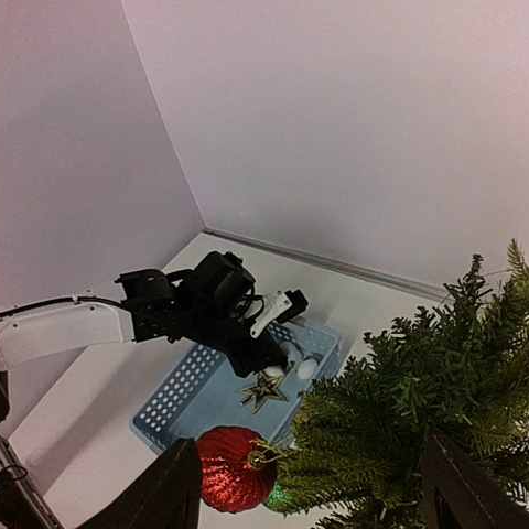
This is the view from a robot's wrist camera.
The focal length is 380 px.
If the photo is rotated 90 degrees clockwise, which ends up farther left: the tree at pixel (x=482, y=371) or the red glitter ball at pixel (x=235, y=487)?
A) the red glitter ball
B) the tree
A

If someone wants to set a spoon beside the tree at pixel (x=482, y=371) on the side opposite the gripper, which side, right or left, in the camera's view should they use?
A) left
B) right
B

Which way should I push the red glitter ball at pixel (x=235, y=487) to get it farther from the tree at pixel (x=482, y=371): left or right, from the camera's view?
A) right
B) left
B

